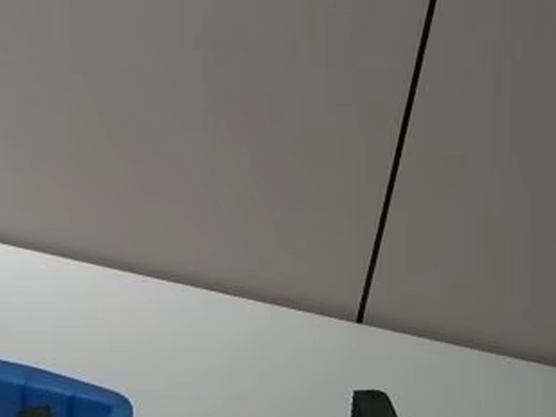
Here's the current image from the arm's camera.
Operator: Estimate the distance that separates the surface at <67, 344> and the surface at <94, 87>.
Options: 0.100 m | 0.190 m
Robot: 0.190 m
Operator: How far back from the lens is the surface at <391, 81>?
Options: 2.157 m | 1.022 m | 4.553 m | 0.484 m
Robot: 0.484 m
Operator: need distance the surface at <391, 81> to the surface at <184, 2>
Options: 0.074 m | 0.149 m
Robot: 0.149 m
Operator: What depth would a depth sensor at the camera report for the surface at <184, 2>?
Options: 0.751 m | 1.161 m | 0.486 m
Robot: 0.486 m
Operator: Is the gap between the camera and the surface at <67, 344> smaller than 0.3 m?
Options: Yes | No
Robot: No
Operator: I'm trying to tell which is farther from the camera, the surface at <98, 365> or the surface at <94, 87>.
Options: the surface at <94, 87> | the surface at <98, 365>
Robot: the surface at <94, 87>
